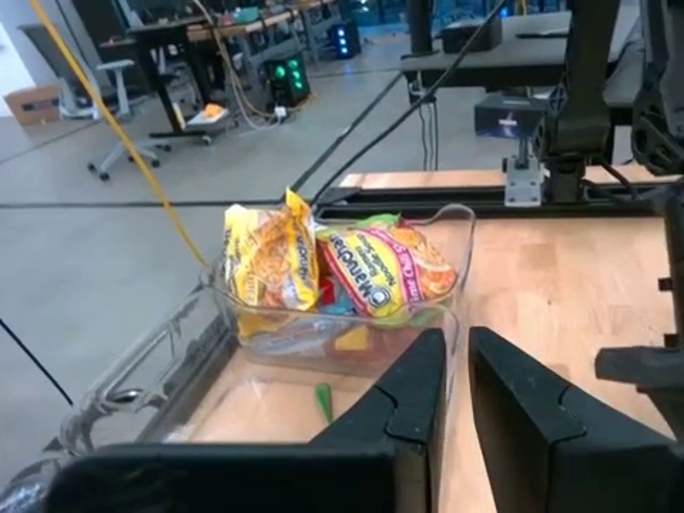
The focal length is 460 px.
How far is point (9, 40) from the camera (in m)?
4.83
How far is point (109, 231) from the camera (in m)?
2.80
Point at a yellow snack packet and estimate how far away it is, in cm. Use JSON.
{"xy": [270, 235], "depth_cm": 43.9}
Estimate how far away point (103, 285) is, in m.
2.29
